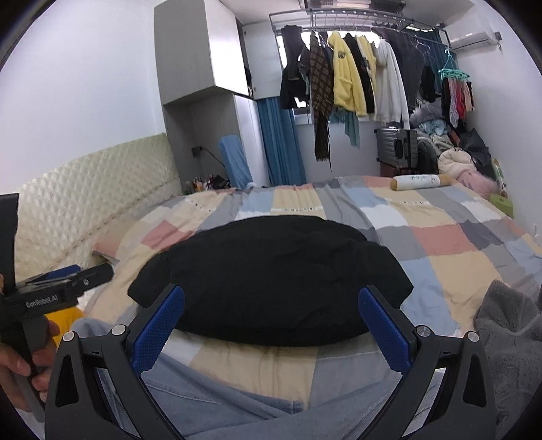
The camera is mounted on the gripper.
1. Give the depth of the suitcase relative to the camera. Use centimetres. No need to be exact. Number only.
165
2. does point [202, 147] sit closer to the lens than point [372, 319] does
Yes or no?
no
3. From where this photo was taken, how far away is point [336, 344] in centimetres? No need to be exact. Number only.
32
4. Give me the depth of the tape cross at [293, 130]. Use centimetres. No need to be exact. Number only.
not in view
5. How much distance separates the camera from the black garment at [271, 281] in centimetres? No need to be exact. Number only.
33
